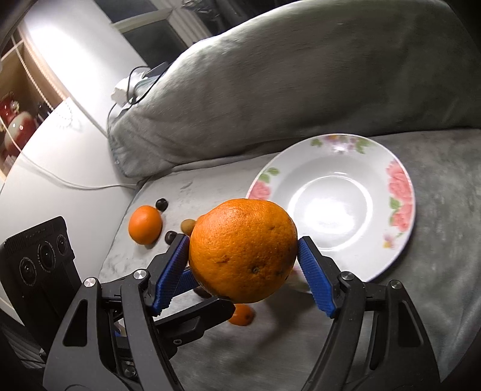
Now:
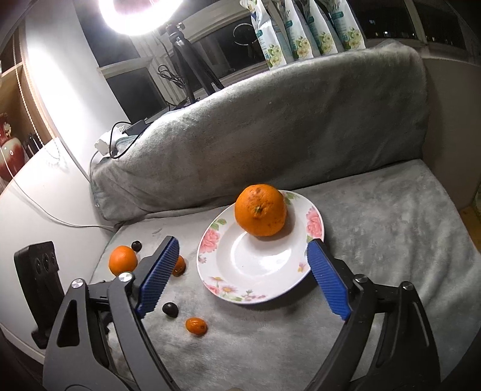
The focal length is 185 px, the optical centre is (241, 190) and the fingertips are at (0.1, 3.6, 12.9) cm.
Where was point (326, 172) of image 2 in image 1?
[396, 121]
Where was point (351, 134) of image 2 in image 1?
[426, 83]
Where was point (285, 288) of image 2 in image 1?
[373, 272]
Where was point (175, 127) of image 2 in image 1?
[210, 52]
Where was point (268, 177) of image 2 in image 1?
[329, 120]
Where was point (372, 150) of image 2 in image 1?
[444, 107]
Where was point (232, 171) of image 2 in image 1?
[286, 108]
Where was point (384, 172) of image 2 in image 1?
[453, 134]
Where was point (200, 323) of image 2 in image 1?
[245, 311]
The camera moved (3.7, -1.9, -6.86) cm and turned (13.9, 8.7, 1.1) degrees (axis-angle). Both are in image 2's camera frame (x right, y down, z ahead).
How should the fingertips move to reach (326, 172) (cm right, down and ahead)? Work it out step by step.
Same point in image 1: (396, 121)
Lens distortion: too large to triangulate
Depth ≈ 28.1 cm
Right of the camera ≈ 13.9 cm
Down from the camera ≈ -2.9 cm
From the fingertips = (right, down, depth) - fingertips = (13.9, -2.9, 28.1) - (0.1, 3.6, 12.9) = (13.8, -6.5, 15.2) cm
Between the fingers? no
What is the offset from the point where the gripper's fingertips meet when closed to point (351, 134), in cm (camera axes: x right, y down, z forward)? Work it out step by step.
Same point in image 1: (426, 83)
Lens distortion: too large to triangulate
Depth ≈ 23.1 cm
Right of the camera ≈ 16.4 cm
Down from the camera ≈ -8.3 cm
From the fingertips = (right, down, depth) - fingertips = (16.4, -8.3, 23.1) - (0.1, 3.6, 12.9) = (16.3, -11.9, 10.2) cm
Between the fingers? no
